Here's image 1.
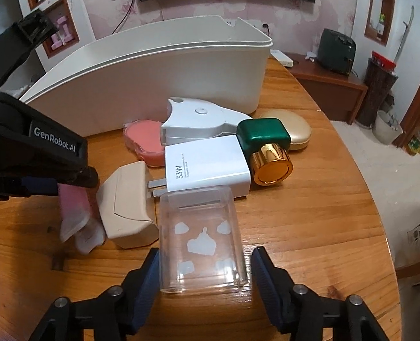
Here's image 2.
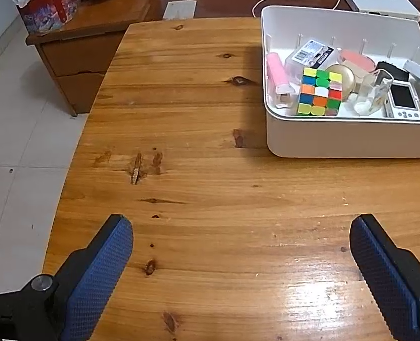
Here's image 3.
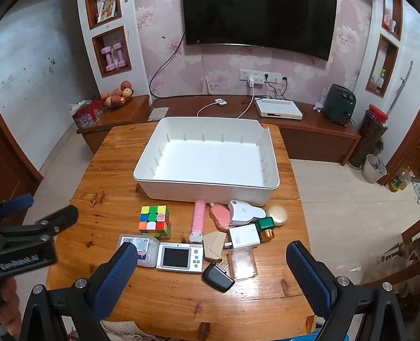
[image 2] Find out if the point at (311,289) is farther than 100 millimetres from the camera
Yep
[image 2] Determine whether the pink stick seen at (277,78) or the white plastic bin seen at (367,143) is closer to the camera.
white plastic bin
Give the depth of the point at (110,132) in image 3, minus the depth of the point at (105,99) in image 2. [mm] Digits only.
183
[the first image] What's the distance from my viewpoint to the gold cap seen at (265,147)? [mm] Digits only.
132
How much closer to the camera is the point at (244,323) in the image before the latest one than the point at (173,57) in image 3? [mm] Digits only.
886
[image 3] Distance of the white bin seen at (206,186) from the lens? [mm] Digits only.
355
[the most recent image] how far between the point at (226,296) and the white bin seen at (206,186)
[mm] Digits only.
217
